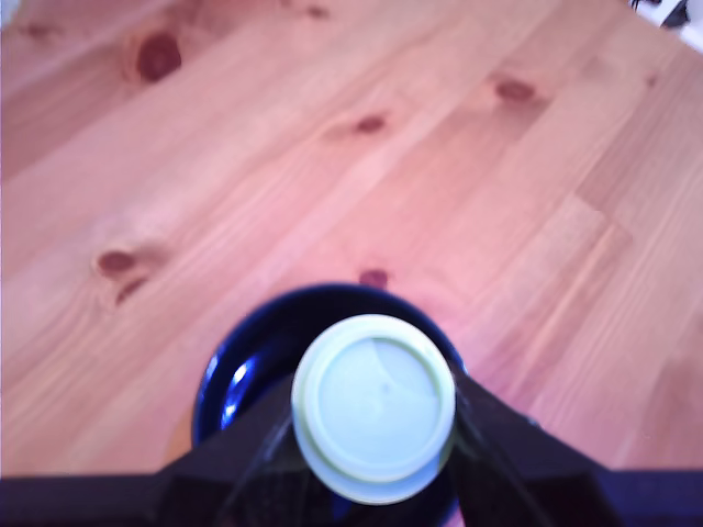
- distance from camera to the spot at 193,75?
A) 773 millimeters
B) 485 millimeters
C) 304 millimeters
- C
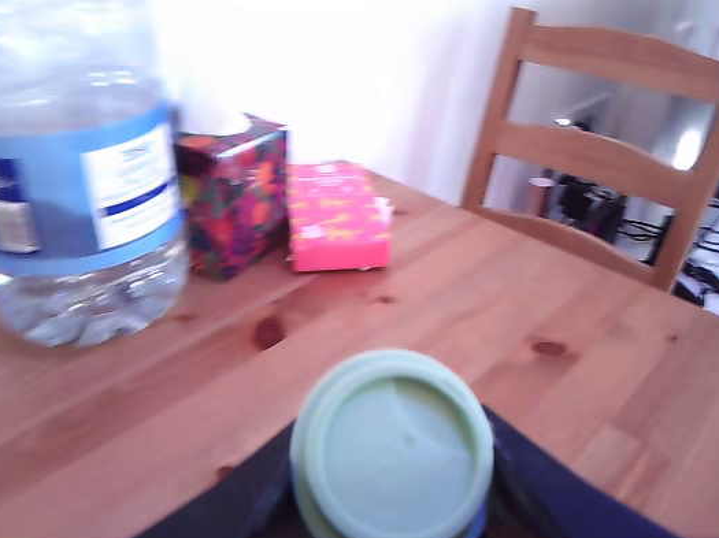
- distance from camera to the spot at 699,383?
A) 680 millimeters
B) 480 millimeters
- B
